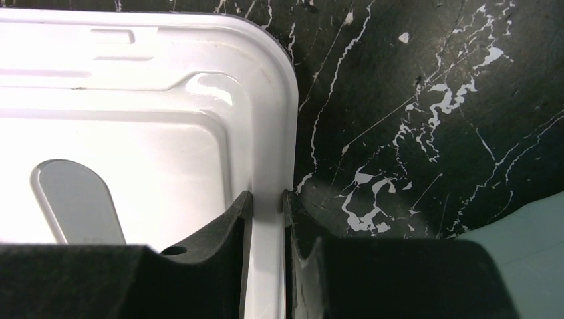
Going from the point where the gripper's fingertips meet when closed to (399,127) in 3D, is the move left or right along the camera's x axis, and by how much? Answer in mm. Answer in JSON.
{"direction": "right", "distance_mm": 67}

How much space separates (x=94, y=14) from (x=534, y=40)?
0.581 feet

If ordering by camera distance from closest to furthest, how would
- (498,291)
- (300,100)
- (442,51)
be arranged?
(498,291)
(442,51)
(300,100)

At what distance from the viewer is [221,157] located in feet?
0.47

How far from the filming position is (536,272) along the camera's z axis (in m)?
0.14

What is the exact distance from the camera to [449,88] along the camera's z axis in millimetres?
132

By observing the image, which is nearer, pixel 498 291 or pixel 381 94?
pixel 498 291

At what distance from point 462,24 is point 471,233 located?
10.5 cm

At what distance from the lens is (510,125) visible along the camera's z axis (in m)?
0.13

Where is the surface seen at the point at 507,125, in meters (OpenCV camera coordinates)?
(0.103, -0.017, 0.130)

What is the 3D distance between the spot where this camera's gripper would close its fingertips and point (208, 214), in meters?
0.04

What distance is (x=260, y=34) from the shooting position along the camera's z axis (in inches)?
4.69

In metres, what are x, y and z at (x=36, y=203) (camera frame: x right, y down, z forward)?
(-0.130, 0.022, 0.151)

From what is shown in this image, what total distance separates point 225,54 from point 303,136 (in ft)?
0.21

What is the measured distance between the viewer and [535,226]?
0.14 metres

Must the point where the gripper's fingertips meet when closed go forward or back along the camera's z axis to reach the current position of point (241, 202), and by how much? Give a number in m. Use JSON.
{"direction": "back", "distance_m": 0.028}

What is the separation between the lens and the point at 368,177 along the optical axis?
0.16m

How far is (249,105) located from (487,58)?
10.6cm

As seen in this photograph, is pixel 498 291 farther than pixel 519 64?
No

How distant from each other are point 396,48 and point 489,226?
10.5 centimetres

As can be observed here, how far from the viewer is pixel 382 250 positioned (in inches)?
1.30

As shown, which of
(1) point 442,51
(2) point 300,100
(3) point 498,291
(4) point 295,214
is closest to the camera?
(3) point 498,291

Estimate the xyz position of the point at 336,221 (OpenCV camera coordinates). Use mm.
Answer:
(33, 37, 180)

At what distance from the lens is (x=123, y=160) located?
14.1cm

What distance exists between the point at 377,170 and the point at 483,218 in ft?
0.20

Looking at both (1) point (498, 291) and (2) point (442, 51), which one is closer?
(1) point (498, 291)

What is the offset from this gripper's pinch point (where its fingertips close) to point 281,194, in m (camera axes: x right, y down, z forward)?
(0.007, -0.001, 0.005)
